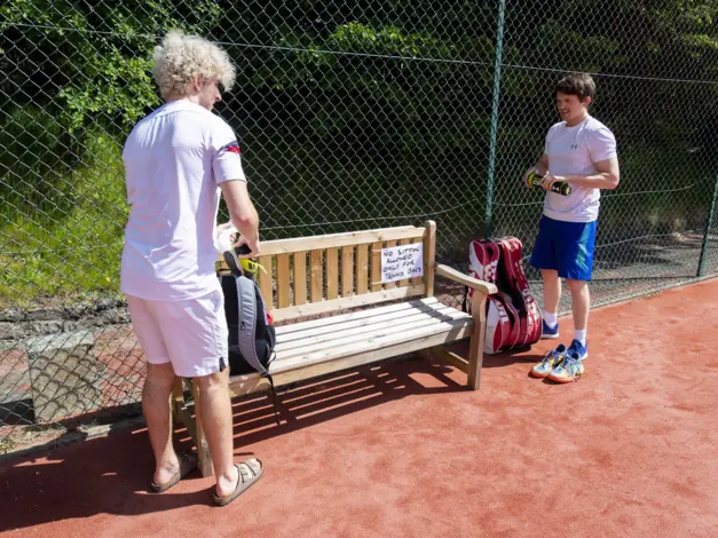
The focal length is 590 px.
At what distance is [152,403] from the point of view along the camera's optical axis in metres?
2.58

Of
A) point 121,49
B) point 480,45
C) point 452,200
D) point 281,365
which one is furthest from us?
point 452,200

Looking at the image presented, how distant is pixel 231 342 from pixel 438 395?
152 cm

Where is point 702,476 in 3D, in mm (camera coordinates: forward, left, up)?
(2919, -1715, -1038)

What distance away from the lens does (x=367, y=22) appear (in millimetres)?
6203

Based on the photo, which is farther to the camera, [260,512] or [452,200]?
[452,200]

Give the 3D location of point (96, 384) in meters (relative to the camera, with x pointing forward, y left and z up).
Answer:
(3.43, 1.53, -0.67)

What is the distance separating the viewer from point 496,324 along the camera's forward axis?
420 cm

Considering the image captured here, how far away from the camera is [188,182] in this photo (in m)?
2.18

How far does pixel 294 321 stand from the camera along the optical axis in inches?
201

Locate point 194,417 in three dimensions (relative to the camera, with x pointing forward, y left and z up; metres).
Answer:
(3.16, 0.89, -0.80)

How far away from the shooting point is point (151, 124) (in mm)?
2187

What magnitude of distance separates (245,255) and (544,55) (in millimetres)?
5434

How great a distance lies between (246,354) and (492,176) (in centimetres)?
246

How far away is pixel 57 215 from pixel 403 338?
11.9ft

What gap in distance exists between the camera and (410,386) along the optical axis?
3836 millimetres

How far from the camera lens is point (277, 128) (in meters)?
6.72

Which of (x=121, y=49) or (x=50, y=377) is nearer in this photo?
(x=50, y=377)

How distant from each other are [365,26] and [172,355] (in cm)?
439

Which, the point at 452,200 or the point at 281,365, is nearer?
the point at 281,365

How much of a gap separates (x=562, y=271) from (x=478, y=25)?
12.1 feet

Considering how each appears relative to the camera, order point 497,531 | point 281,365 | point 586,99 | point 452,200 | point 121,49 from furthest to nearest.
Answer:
point 452,200 → point 121,49 → point 586,99 → point 281,365 → point 497,531

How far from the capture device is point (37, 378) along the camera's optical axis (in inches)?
125
